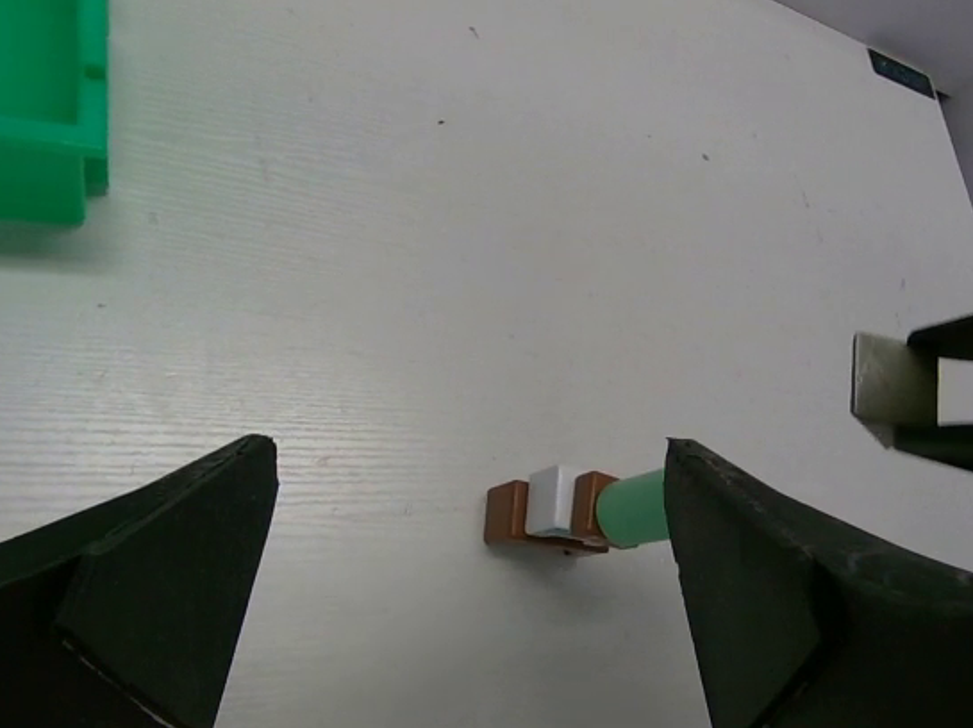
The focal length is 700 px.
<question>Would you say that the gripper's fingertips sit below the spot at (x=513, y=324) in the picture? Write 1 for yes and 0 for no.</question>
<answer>1</answer>
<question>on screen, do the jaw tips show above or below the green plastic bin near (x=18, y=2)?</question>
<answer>below</answer>
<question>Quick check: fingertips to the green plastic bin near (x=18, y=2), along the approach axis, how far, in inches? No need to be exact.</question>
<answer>11 in</answer>
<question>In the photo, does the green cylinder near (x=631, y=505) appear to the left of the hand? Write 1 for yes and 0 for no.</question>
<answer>0</answer>
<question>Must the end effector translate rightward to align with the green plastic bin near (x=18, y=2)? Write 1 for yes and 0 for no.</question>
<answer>0</answer>
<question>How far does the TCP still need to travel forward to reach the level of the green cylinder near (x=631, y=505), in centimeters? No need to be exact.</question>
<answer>6 cm</answer>
